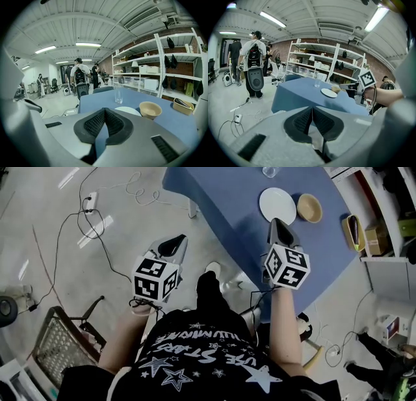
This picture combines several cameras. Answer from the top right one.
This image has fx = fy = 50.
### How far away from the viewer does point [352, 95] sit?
About 22.3 centimetres from the camera.

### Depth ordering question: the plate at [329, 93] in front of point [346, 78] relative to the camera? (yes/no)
yes

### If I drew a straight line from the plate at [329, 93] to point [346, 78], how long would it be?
Roughly 201.7 centimetres.

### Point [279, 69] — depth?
About 245.8 centimetres from the camera.

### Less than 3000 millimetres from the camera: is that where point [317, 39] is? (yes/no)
yes

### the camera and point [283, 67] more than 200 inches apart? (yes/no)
no

